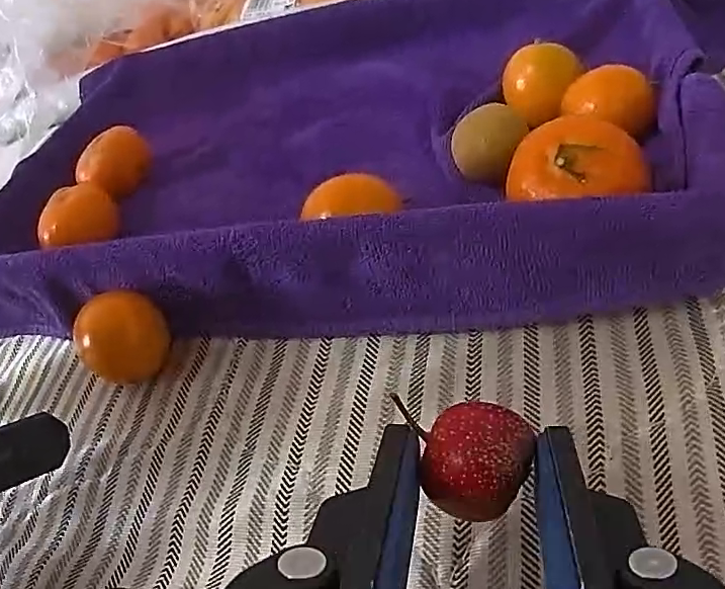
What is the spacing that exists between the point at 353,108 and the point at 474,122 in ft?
0.32

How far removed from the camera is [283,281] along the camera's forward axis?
7.28 inches

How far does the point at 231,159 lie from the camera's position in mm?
289

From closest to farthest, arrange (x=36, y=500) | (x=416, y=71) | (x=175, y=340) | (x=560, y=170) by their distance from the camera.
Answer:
(x=560, y=170)
(x=36, y=500)
(x=175, y=340)
(x=416, y=71)

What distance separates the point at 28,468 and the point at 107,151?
0.548ft

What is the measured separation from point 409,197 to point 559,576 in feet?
0.53

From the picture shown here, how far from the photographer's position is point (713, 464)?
125mm

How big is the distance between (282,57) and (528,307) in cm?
24.5

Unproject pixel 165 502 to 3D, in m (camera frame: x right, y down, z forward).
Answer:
(-0.059, 0.059, 0.167)

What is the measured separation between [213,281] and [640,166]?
13.2 centimetres

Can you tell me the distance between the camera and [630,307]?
6.50 inches

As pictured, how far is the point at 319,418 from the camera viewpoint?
6.81 inches

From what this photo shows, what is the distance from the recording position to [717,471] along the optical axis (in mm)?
123

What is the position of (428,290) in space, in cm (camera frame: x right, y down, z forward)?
(1.8, -0.1, 17.2)

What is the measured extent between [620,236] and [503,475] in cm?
7.3

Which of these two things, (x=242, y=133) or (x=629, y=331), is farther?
(x=242, y=133)

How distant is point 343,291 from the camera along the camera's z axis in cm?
18.1

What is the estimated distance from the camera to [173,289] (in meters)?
0.20

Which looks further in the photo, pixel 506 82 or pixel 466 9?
pixel 466 9

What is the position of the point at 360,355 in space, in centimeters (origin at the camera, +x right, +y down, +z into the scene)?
(-0.1, 1.8, 18.7)

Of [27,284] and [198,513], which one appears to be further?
[27,284]

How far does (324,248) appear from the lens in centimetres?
17.3

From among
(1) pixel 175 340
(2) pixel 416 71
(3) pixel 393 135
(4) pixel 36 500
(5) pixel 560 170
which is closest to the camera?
(5) pixel 560 170
